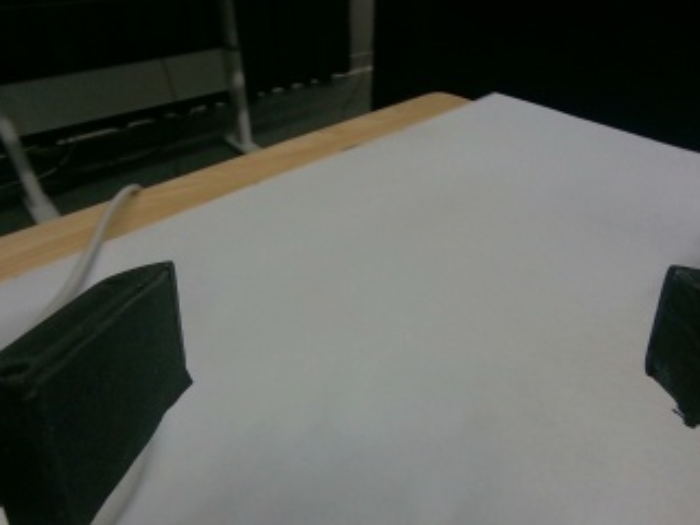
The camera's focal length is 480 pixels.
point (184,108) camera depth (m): 1.657
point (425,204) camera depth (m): 0.418
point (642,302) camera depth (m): 0.317
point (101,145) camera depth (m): 1.861
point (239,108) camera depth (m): 1.660
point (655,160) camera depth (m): 0.486
